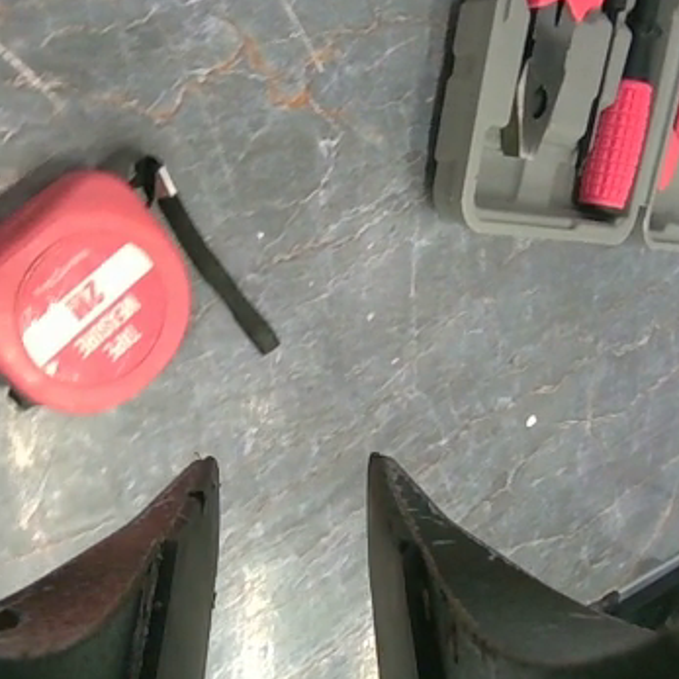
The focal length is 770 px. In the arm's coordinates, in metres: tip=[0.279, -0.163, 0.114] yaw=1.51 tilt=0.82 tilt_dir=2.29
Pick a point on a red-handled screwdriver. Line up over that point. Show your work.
Red-handled screwdriver: pixel (613, 159)
Going straight down, the gripper lands at: (109, 369)
Gap right in the image ≈ 0.232 m
Gap up in the image ≈ 0.049 m
Image right, in the arm's axes = (cos(yaw), sin(yaw)) = (cos(1.51), sin(1.51)) = (0.061, 0.998)
Image up, in the arm's axes = (-sin(yaw), cos(yaw)) = (-0.998, 0.061)
Move = gap right × image right + gap up × image up = 0.232 × (0.061, 0.998) + 0.049 × (-0.998, 0.061) = (-0.035, 0.235) m
Goal = tip + move = (0.279, -0.163) + (-0.035, 0.235) = (0.244, 0.072) m
Length of the move = √((-0.035)² + 0.235²) = 0.238 m
Lined up before moving (within 0.02 m)? 0.238 ≥ 0.02, so no
